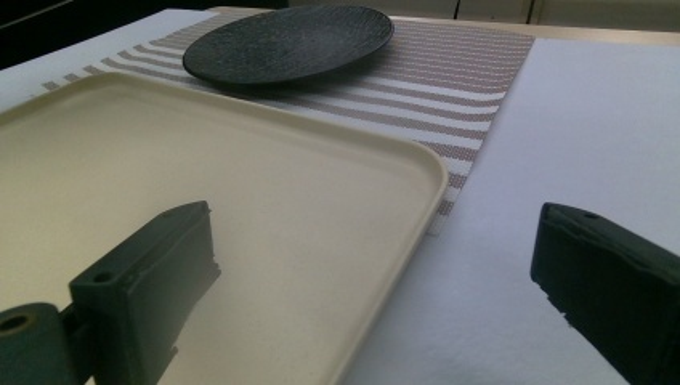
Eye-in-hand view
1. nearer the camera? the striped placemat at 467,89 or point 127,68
The striped placemat at 467,89.
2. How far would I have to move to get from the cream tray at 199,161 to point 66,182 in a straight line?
3.6 in.
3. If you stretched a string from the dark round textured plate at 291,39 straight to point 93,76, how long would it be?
7.9 in.
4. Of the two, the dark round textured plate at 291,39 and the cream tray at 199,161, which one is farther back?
The dark round textured plate.
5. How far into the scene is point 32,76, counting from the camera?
15.3 in.
